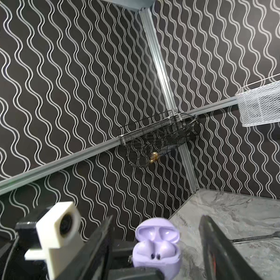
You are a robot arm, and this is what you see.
Prompt: What's the offset between my fingertips and the lilac charging case at (155, 257), per axis of my own frame? Use a full sentence.
Response: In the end effector's own frame, reaching the lilac charging case at (155, 257) takes a move of 0.0 centimeters to the right, 7.9 centimeters down and 2.4 centimeters forward.

